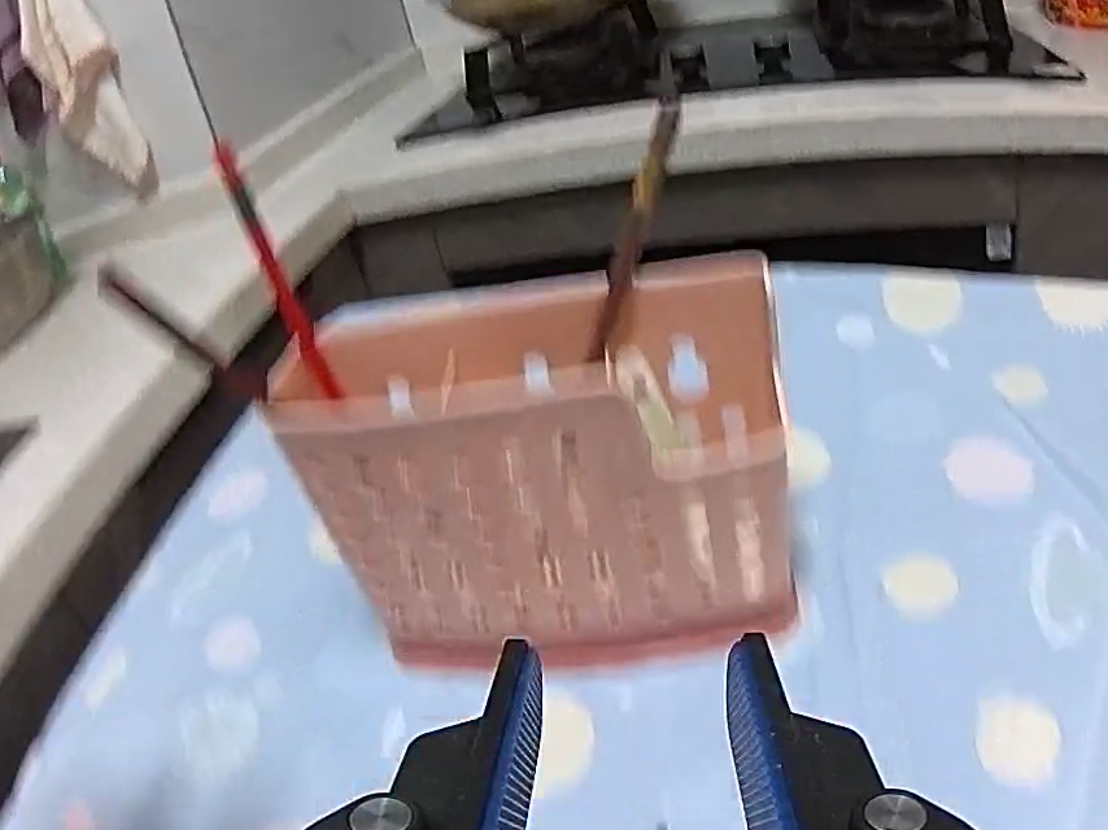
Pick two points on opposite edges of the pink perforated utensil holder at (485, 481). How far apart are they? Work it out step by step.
True size ≈ 15.3 cm
Opposite edges: (510, 287), (561, 657)
Size in pixels = √((561 - 510)² + (657 - 287)²) = 373 px
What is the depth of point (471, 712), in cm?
33.0
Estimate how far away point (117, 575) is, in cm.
48.4
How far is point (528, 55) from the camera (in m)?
0.928
